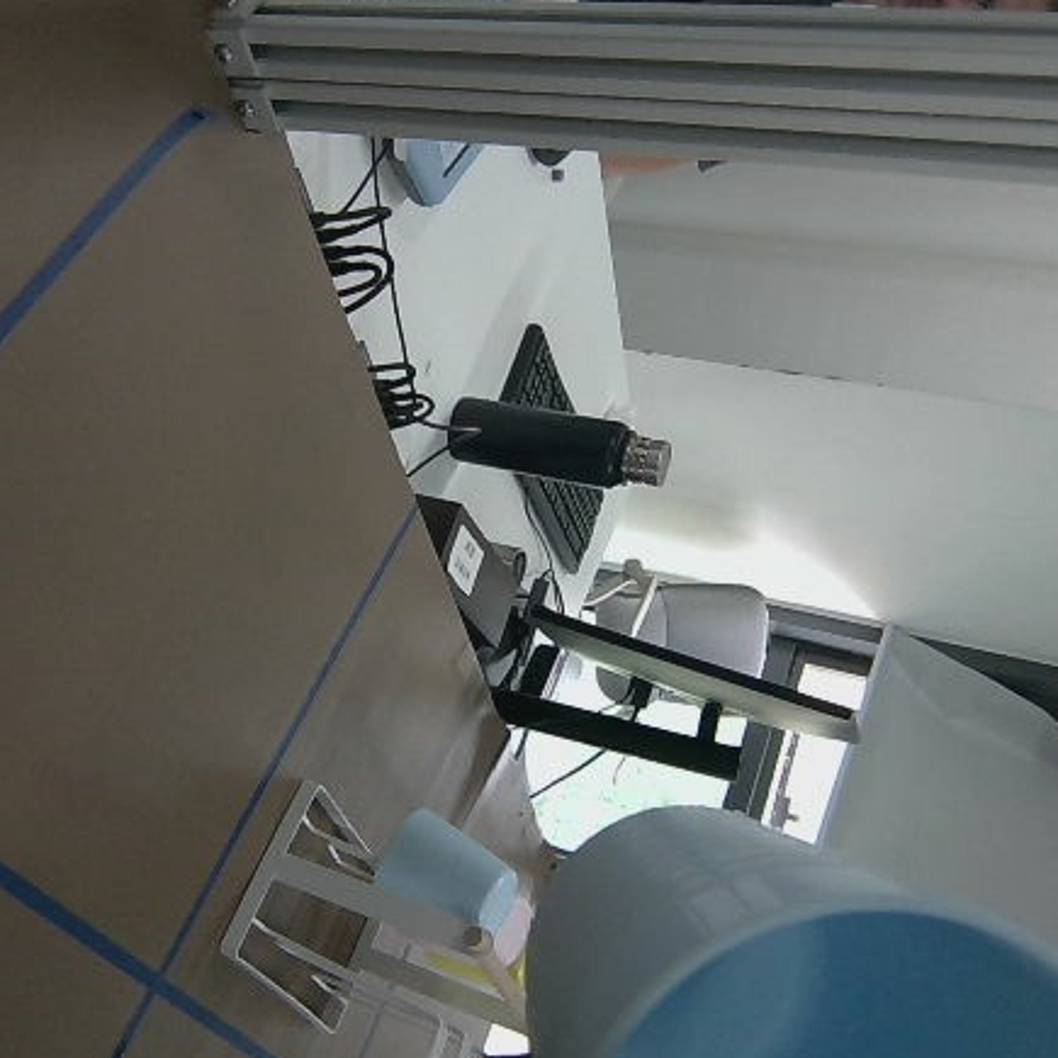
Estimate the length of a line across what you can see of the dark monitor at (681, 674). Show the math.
Physical size: about 33.5 cm
Edges: (535, 625), (858, 733)
Apparent size = sqrt((858 - 535)^2 + (733 - 625)^2) = 341 px
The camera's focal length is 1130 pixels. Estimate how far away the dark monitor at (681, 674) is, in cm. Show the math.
Distance from the camera = focal length * physical size / apparent size = 1130 * 33.5 / 341 = 111.0 cm
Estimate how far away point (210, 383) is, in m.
0.64
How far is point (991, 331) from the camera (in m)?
2.32
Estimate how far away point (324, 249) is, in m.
0.82
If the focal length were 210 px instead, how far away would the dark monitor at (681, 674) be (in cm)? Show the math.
Distance from the camera = focal length * physical size / apparent size = 210 * 33.5 / 341 = 20.6 cm
